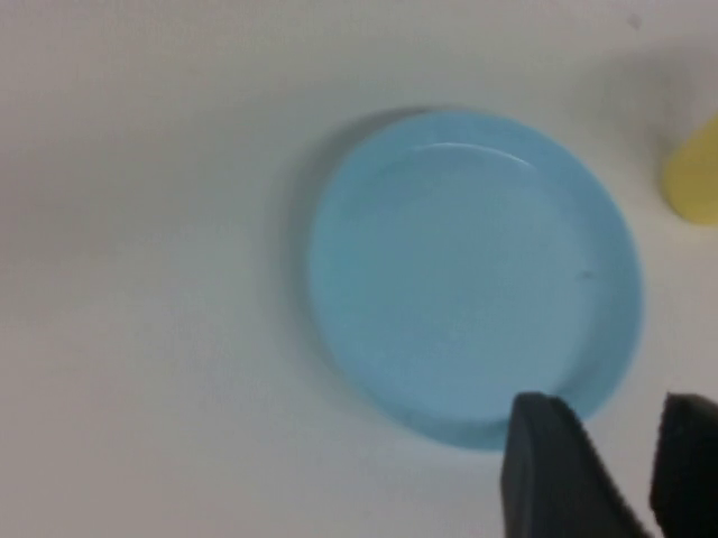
1. How far is the surface at (580,280) from me, looking through this camera? A rough figure will do. Say it as you would aloud.
Forty centimetres.
2. How far is the surface at (149,186) from me, looking through this camera? A rough figure will do. Say it as you would aloud.
Thirty-seven centimetres.
3. How far is the surface at (205,517) from me, looking through this camera? A rough figure will do. Say it as you would aloud.
Thirty centimetres.
